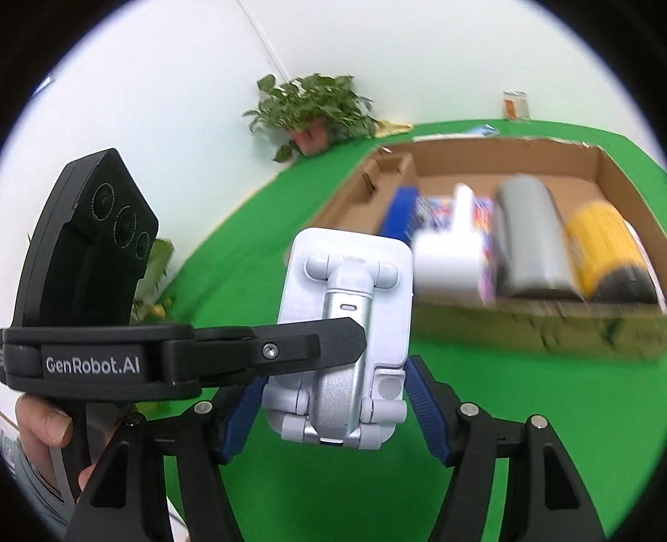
Out of pixel (382, 447) and pixel (183, 146), which is closer in?
(A) pixel (382, 447) (B) pixel (183, 146)
A
Compute the depth difference, pixel (441, 157) minus pixel (262, 430).
(A) 18 cm (B) 29 cm
A
Does pixel (461, 437) fall at a range of less than 4.1 cm from the camera?
(A) Yes (B) No
B
Please tell me the depth of pixel (547, 324) as seen from the camera.
(A) 14 cm (B) 8 cm
A
Can you measure pixel (183, 146) to pixel (262, 430)?
(A) 158 cm (B) 83 cm
B
